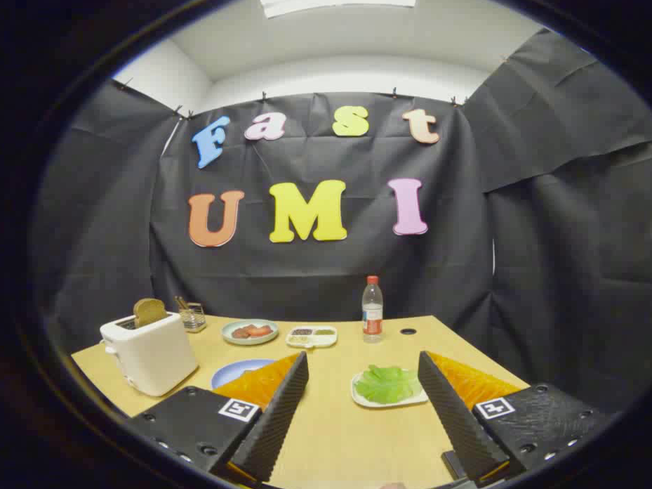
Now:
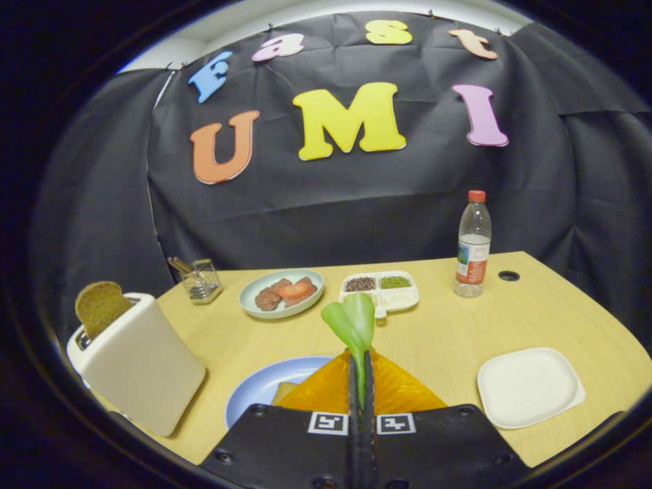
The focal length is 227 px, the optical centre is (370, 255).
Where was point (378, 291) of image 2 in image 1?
[312, 336]
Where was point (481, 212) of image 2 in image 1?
[374, 289]
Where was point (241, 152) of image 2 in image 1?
[228, 226]
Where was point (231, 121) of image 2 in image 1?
[223, 196]
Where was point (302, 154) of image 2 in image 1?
[271, 237]
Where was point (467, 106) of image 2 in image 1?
[397, 200]
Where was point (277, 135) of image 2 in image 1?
[255, 217]
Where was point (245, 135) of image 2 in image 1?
[231, 212]
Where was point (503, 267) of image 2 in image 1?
[407, 326]
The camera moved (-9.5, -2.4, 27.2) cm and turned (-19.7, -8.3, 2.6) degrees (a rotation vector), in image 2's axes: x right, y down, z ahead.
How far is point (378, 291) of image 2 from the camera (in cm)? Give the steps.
Match in image 1: (312, 336)
Lens distortion: too large to triangulate
Depth ≈ 46.3 cm
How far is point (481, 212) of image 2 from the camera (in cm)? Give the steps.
Match in image 1: (374, 289)
Lens distortion: too large to triangulate
Depth ≈ 36.7 cm
